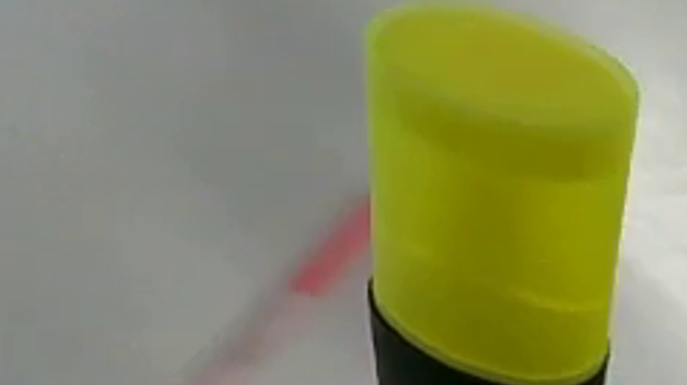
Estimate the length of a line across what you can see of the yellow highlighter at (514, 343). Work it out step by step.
True span: about 2.6 cm
Edges: (374, 343), (605, 343)
Apparent span = 605 - 374 = 231 px
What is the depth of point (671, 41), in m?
0.323
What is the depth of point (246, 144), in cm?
32.9
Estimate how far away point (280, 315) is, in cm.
33.9
